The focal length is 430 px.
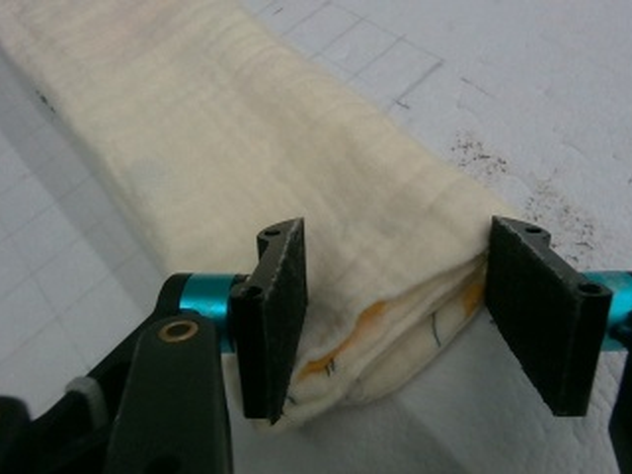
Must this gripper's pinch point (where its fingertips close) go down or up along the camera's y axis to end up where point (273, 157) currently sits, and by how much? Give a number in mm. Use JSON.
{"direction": "up", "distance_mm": 29}

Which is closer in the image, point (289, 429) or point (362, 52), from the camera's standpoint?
point (289, 429)

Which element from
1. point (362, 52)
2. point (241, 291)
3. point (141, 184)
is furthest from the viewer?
point (362, 52)

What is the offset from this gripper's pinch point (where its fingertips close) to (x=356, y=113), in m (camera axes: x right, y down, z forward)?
(-0.007, -0.040, 0.006)

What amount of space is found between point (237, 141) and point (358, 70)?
5.2 centimetres

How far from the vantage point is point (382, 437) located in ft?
0.308

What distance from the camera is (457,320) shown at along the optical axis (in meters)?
0.087

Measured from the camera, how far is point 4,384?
0.396ft

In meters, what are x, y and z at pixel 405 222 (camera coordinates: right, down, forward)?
(0.020, -0.003, 0.095)

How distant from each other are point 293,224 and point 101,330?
2.68 inches

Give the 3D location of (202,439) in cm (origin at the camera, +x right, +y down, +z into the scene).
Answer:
(-1.3, 2.3, 4.9)

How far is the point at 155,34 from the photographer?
0.586 ft

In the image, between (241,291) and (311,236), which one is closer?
(241,291)

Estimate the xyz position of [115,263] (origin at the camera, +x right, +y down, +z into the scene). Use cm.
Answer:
(-5.9, 0.8, 13.2)

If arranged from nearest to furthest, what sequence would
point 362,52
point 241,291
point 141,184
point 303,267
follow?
point 241,291, point 303,267, point 141,184, point 362,52

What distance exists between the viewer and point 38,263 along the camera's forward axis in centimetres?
13.8

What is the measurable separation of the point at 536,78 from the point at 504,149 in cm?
3.2

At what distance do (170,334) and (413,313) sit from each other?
4.5cm

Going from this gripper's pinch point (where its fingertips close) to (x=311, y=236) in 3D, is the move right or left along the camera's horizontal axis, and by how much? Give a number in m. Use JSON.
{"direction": "left", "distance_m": 0.020}

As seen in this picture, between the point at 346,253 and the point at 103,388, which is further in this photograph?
the point at 346,253

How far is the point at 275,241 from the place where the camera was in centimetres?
8.4

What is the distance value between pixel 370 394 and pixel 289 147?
6.8cm

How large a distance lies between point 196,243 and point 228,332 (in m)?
0.041

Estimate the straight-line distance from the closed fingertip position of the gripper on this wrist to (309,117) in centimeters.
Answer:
4.6

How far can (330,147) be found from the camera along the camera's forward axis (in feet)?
0.369

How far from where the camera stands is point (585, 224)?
0.350 ft

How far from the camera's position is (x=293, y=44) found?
0.537 ft
